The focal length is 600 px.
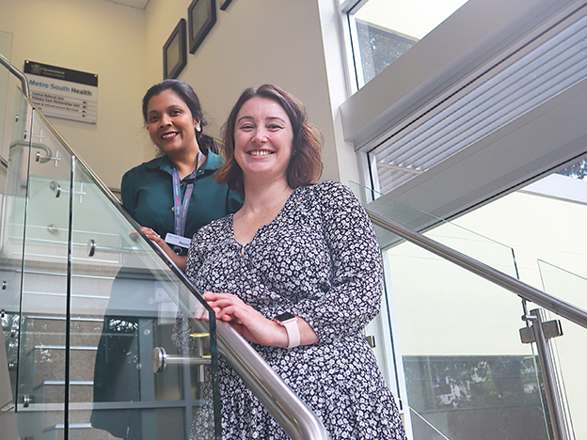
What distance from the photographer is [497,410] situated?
206 centimetres

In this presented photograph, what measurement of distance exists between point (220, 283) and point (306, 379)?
1.08 ft

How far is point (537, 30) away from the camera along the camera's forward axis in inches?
101

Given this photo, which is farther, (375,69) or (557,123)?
(375,69)

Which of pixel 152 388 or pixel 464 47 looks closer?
pixel 152 388

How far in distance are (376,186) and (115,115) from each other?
157 inches

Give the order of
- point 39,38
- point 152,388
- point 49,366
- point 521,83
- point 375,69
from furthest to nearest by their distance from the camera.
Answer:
1. point 39,38
2. point 375,69
3. point 521,83
4. point 49,366
5. point 152,388

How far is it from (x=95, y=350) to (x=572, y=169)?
6.50 feet

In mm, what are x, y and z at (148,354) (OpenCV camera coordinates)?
(-305, 284, 1248)

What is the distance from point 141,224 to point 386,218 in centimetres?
99

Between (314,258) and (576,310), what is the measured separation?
0.88m

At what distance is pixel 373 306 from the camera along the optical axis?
1356 mm

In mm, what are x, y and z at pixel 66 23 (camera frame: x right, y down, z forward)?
(-2510, -2179, 6511)

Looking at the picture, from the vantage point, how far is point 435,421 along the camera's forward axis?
233 cm

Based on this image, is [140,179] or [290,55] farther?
[290,55]

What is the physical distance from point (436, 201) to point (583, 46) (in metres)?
0.88

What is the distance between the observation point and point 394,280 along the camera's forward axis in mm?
2655

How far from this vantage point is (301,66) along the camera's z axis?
3793mm

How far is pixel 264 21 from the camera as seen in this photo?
169 inches

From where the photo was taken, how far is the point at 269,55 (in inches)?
165

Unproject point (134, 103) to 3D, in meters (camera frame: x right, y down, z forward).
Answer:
(-1.77, -1.30, 6.63)

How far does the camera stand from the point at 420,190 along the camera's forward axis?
9.87ft

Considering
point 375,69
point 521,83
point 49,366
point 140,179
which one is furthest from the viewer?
point 375,69
